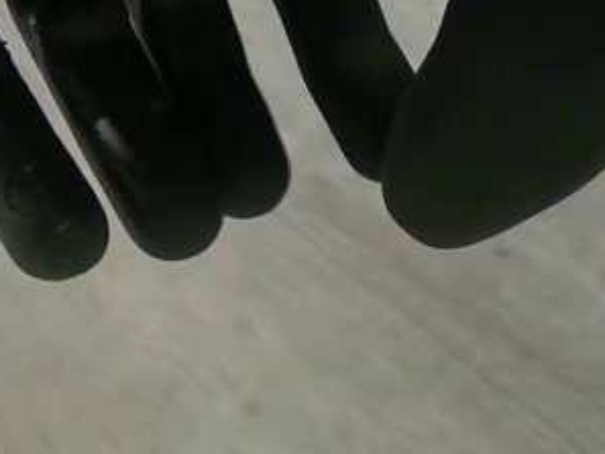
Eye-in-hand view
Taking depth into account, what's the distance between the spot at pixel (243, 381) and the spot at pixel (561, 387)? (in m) 0.224
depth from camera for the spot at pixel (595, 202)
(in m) 0.625
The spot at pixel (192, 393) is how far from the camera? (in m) 0.573
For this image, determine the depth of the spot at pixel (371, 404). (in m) 0.564
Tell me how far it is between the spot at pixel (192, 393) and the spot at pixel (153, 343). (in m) 0.050
